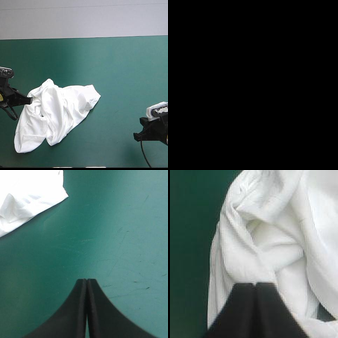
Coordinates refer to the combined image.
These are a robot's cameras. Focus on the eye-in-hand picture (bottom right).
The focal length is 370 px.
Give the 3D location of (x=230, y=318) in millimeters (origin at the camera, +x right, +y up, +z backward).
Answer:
(-6, -16, -94)

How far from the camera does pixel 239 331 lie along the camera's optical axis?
0.089m

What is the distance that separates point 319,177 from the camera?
34.7 cm

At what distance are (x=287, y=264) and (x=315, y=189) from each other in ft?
0.248

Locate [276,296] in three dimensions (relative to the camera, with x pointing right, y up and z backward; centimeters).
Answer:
(0.6, -1.2, -10.6)

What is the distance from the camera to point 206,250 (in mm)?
363

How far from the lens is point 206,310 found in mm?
351

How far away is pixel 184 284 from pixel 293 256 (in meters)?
0.107

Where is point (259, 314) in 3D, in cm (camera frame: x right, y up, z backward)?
(0.2, -1.5, -9.7)

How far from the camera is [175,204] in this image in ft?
1.231

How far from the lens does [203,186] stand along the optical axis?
1.232 ft

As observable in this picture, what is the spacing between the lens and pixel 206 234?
1.201ft

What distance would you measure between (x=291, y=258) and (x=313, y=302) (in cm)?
4.3

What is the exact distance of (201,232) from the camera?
0.367 m

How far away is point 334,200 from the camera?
0.344 meters
